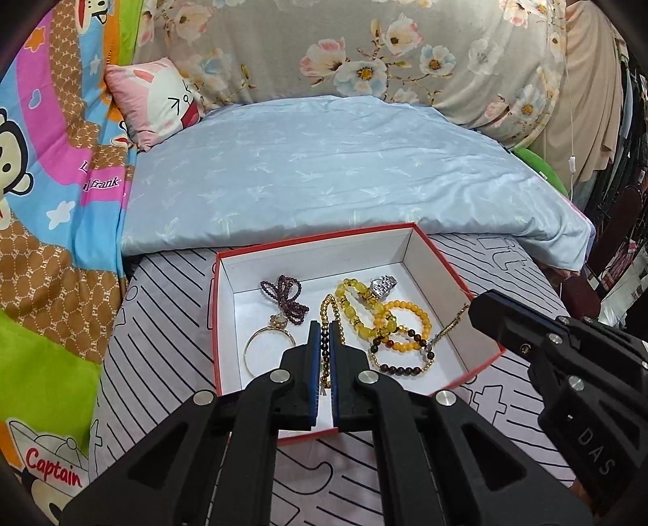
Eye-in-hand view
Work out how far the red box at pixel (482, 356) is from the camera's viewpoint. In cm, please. About 18.8 centimeters from the camera.
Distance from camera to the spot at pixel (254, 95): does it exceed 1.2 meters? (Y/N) N
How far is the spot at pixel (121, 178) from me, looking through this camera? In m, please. Roughly 0.354 meters from the viewpoint.
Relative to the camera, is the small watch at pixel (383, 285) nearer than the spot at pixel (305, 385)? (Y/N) N
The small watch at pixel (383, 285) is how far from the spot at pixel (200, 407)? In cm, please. approx 24.0 centimeters
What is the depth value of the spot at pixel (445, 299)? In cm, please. 24.5 centimeters from the camera.
